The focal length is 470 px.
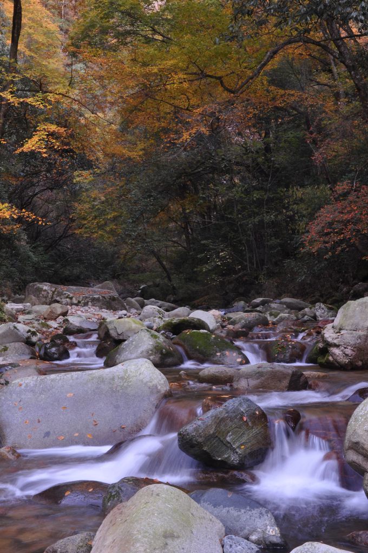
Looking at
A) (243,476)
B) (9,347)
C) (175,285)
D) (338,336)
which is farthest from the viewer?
(175,285)

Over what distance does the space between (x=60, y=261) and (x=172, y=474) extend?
18.8m

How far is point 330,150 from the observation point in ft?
45.9

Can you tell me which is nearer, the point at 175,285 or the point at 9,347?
the point at 9,347

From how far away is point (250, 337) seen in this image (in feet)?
33.6

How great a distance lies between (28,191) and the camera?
1992cm

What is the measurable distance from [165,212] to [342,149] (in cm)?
804

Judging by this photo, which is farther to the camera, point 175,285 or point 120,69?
point 175,285

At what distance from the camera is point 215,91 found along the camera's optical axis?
16.0 metres

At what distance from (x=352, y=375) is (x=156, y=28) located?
15033mm

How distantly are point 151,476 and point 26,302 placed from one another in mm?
12313

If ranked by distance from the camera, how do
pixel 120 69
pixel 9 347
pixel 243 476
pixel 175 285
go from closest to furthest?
pixel 243 476 < pixel 9 347 < pixel 120 69 < pixel 175 285

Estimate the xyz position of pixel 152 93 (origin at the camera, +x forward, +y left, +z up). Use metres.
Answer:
(15.93, 1.05, 6.21)

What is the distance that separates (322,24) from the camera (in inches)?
498

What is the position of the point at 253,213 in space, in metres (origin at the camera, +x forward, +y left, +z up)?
(17.80, -2.62, 2.38)

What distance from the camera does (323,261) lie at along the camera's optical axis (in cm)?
1452

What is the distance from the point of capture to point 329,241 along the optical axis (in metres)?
12.5

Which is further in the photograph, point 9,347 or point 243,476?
point 9,347

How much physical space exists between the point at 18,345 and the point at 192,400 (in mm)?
4556

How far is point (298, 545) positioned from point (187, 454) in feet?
4.88

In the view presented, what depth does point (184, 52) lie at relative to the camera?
579 inches

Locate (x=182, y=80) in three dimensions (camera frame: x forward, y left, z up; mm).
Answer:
(14336, 41, 5963)

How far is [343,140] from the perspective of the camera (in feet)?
44.8
